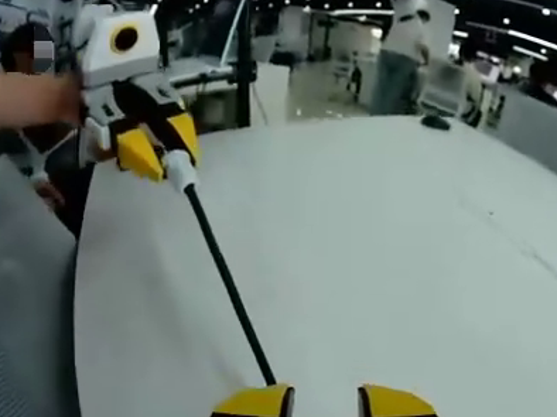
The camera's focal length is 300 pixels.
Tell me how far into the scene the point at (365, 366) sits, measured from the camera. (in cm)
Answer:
around 20.8 cm
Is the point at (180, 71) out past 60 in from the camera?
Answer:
no
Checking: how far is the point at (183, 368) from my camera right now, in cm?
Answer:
around 20.7 cm
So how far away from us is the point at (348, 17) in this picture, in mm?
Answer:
around 4825 mm
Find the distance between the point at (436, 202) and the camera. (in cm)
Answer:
around 43.3 cm
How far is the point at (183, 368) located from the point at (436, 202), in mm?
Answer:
around 424 mm
